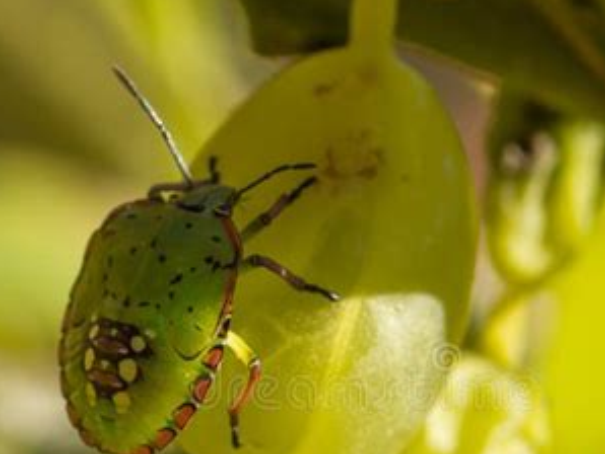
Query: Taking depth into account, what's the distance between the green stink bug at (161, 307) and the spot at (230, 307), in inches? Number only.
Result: 0.1
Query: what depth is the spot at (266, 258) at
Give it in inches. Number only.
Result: 5.0
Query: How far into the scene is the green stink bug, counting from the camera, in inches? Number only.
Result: 5.1
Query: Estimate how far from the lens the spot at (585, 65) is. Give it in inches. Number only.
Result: 5.4
